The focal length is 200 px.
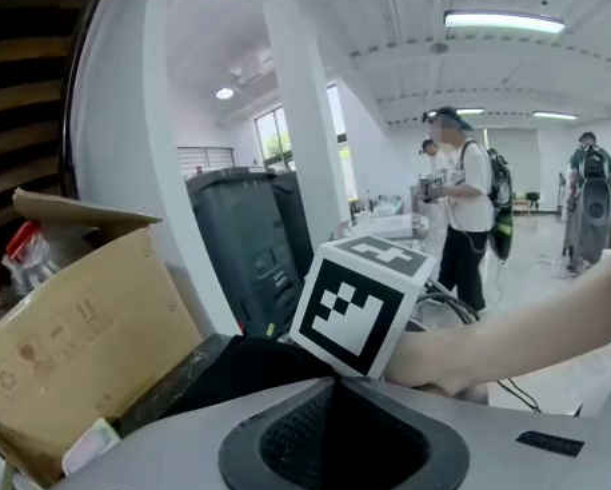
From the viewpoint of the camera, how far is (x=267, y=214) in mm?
1150

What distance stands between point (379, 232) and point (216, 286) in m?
1.056

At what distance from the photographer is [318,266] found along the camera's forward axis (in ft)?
0.392

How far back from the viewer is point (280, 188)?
1.469m

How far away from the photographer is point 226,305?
74.0 centimetres

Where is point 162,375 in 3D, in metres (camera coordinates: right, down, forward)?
(-0.312, 0.257, 0.331)

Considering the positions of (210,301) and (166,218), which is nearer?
(166,218)

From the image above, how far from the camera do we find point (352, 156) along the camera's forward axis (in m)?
4.886

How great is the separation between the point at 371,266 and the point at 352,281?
0.043ft

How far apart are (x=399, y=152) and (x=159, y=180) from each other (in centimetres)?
510.2

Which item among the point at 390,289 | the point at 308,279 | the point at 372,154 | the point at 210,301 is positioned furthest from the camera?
the point at 372,154

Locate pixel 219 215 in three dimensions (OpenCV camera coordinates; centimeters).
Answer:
(-39.2, -13.9, 91.4)

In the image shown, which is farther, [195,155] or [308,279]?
[195,155]

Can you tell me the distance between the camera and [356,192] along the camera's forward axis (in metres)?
5.019

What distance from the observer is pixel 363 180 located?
16.013 feet

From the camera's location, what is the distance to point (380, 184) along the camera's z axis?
4.698 metres

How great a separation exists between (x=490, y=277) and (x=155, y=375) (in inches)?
106.61
